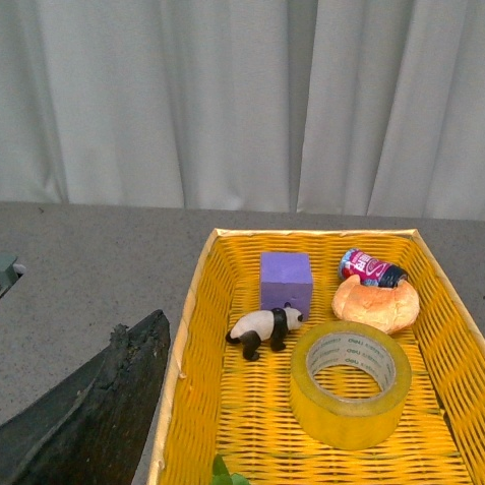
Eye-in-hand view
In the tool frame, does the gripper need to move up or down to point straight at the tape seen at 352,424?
down
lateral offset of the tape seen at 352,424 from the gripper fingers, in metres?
0.036 to the right
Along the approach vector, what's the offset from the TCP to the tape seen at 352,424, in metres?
0.140
